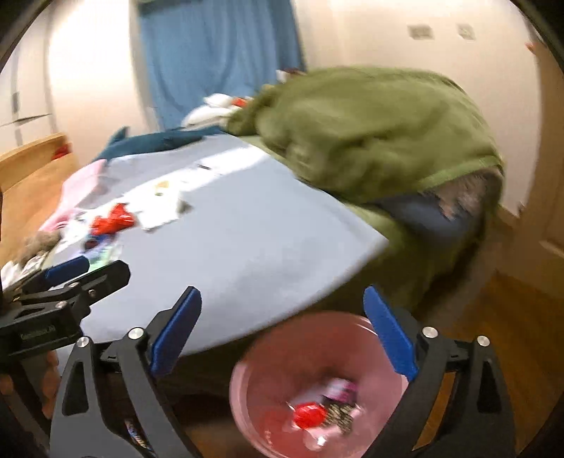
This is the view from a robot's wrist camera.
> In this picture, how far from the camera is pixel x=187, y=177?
719 mm.
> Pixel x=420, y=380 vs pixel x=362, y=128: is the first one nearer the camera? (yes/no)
Yes.
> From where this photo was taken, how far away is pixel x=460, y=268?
612 mm.
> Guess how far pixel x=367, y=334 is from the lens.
297 mm.
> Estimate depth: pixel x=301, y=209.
360 mm.
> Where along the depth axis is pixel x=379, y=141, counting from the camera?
292 mm.
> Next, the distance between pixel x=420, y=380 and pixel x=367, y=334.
295 mm.
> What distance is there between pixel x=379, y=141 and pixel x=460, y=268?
685 mm.
